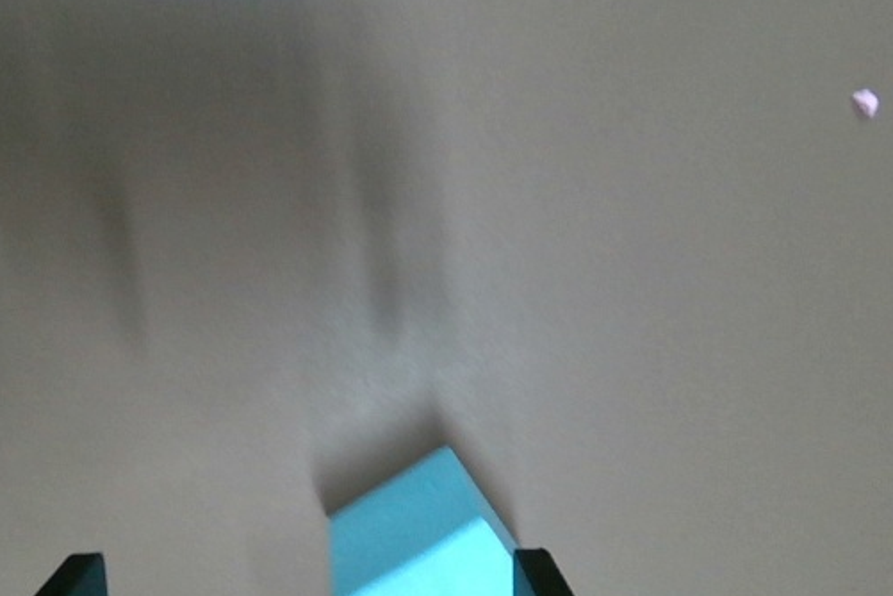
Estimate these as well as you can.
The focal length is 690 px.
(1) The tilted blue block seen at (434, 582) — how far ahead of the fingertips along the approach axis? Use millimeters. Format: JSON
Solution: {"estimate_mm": 60}
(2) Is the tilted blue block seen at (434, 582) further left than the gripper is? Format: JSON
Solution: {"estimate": false}
